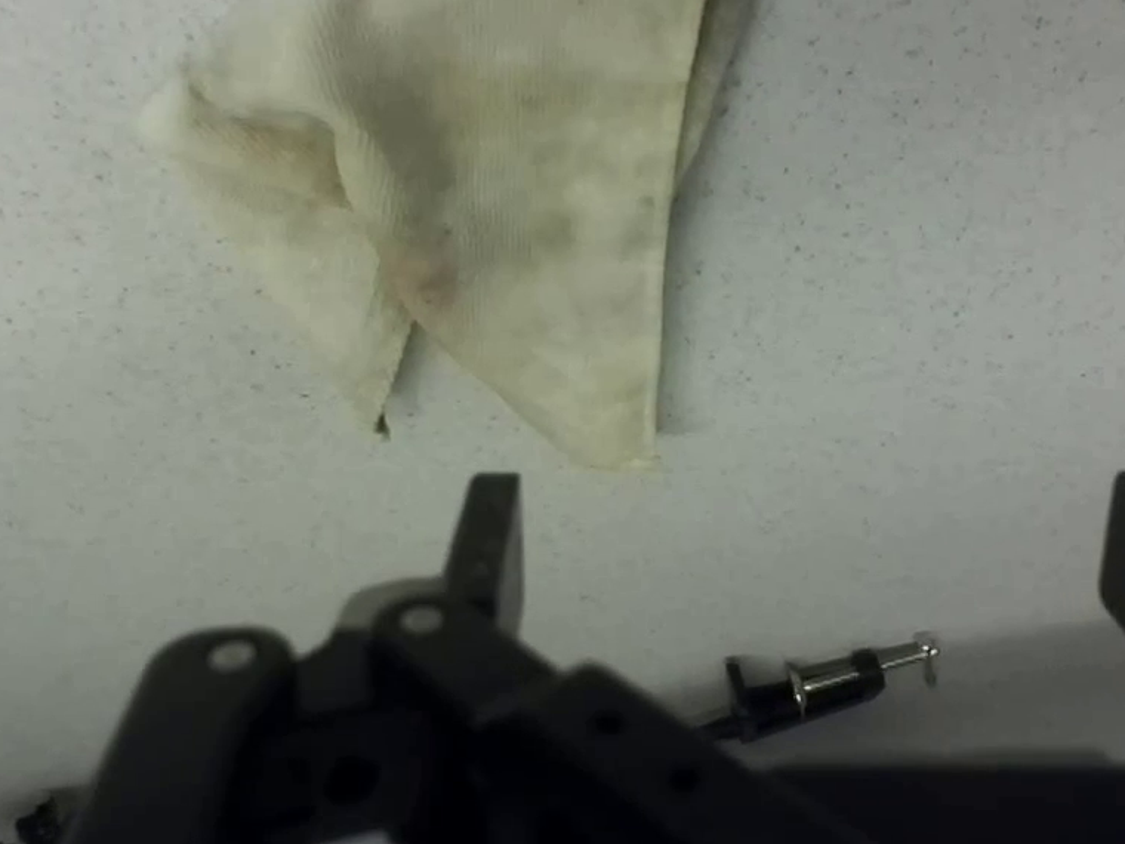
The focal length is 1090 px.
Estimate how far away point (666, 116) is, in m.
0.333
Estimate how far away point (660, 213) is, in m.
0.350
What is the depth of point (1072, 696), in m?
0.617
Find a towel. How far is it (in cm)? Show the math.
Pixel: (427, 125)
Opposite edges: (221, 25), (690, 159)
Size in the image = √((690 - 221)² + (159 - 25)²) = 488 px
Physical size ≈ 14.5 cm
Depth = focal length × physical size / size in the image = 1090 × 14.5 / 488 = 32.4 cm
